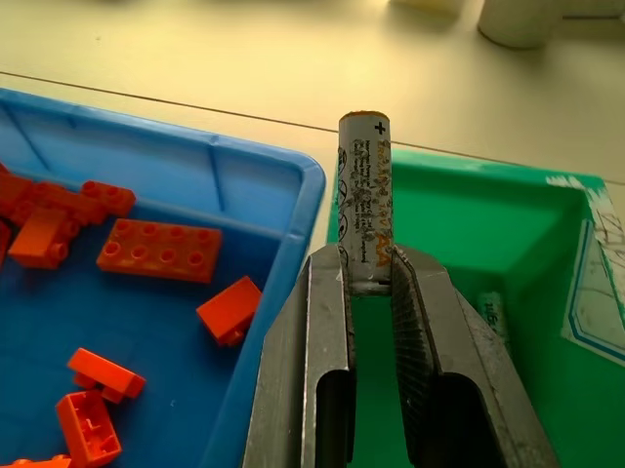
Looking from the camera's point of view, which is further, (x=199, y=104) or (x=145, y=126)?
(x=199, y=104)

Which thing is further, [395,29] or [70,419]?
[395,29]

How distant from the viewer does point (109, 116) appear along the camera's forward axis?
7.76 inches

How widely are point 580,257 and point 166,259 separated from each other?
0.199 meters

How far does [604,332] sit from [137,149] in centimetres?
22.8

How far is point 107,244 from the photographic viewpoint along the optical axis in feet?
0.708

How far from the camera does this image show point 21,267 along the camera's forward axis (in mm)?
219

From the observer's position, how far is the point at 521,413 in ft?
0.176

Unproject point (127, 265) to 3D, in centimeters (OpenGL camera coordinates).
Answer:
(-9.9, -1.7, -21.0)

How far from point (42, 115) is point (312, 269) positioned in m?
0.204

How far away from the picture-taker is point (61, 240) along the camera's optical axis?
0.222m

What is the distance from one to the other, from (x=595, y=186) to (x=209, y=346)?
0.195 m

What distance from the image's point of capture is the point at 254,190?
0.210 m

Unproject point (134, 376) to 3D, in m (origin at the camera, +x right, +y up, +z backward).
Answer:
(-0.081, -0.066, -0.177)

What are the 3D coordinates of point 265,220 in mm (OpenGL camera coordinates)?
(-26, 8, -231)

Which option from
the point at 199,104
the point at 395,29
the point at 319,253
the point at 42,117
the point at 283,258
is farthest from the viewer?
the point at 395,29

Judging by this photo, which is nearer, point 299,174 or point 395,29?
point 299,174

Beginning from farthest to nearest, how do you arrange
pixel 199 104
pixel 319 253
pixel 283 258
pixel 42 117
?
pixel 199 104 → pixel 42 117 → pixel 283 258 → pixel 319 253

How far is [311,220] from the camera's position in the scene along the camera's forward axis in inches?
6.78

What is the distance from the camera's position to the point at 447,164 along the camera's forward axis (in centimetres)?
16.4

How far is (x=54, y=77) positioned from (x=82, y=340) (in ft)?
0.753

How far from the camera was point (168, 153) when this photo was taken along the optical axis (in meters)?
0.204

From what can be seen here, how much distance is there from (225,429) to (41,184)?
20.1cm
